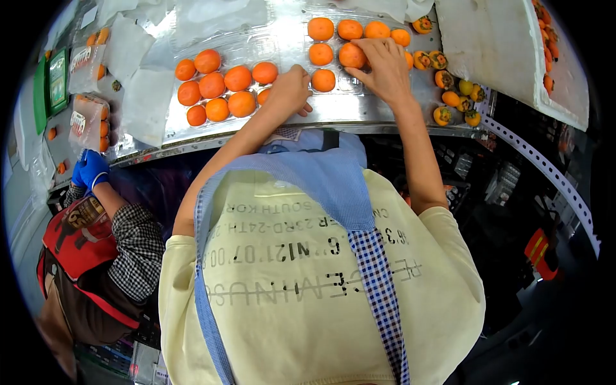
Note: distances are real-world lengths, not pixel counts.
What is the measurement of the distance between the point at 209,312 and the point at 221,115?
33.6 cm

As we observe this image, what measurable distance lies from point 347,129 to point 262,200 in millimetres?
274

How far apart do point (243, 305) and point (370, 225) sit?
0.123 metres

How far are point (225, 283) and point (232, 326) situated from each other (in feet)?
0.116

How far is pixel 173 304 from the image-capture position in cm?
14.2

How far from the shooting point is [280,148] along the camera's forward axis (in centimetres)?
30.3

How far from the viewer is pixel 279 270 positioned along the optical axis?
144 millimetres

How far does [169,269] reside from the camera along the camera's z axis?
19.0 centimetres

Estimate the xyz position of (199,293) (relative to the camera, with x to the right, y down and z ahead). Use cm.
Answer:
(-9.7, 9.5, 14.6)

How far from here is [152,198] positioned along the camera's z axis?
435 millimetres

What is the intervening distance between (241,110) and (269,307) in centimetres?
32.9

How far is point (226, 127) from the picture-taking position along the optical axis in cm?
38.5

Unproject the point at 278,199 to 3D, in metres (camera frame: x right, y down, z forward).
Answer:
(-0.026, 0.008, 0.192)

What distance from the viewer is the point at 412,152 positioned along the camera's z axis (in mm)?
296

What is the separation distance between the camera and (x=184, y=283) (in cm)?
15.5

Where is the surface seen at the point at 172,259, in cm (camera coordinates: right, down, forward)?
(-16.9, 8.7, 20.1)

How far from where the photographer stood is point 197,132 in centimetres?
38.3

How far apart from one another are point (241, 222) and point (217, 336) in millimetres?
105
